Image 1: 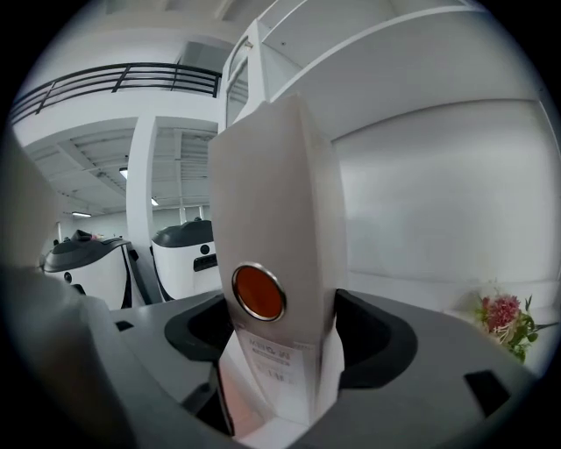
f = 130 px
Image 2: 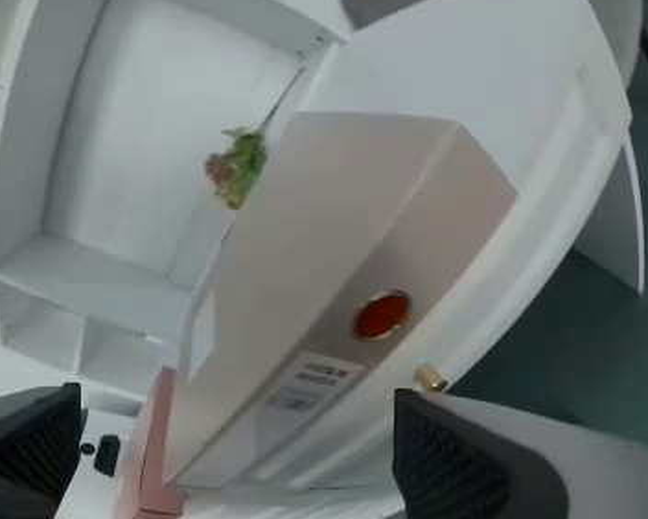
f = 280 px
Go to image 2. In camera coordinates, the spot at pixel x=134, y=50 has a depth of 0.45 metres.
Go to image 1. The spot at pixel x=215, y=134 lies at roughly 1.64 metres from the camera.
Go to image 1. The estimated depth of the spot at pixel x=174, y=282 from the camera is 0.55 metres.
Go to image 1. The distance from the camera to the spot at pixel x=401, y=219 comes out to 0.27 metres.
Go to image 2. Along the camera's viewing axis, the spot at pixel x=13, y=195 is 0.34 metres out.
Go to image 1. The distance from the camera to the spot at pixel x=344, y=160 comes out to 0.36 metres.
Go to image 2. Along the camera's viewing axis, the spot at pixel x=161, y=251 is 0.71 metres out.
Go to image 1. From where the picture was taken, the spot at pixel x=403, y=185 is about 0.25 metres away.
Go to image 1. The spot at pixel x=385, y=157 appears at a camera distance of 0.27 metres.
